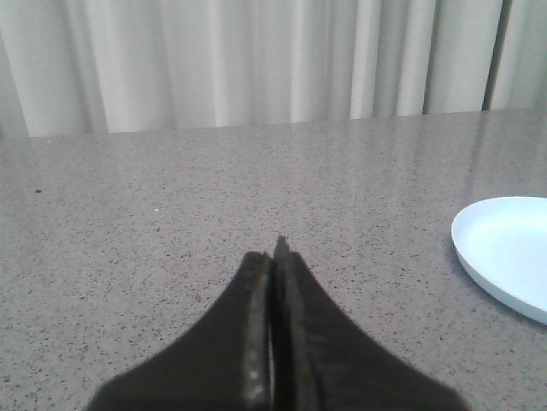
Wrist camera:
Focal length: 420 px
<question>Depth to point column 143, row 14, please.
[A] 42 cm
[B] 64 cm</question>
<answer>B</answer>
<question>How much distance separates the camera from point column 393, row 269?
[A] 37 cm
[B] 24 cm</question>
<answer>A</answer>
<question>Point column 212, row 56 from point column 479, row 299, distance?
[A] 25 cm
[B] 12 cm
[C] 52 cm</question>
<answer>C</answer>
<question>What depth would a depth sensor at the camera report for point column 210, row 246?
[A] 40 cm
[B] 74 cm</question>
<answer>A</answer>
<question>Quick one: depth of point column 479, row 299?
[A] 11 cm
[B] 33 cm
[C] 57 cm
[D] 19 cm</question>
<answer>B</answer>
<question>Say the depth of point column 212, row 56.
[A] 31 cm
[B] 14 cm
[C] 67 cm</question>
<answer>C</answer>
